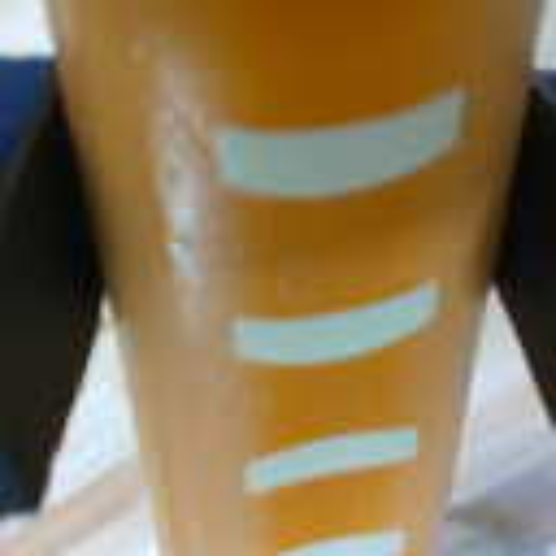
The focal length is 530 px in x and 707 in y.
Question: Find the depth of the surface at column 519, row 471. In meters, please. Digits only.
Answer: 0.415

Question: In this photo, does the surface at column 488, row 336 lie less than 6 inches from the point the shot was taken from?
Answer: No.

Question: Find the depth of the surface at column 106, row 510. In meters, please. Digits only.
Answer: 0.356

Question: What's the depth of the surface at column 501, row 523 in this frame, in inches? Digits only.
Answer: 17.5

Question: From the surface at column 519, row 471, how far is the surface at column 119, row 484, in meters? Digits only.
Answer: 0.294

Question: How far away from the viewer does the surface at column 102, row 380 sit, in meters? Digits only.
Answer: 0.304

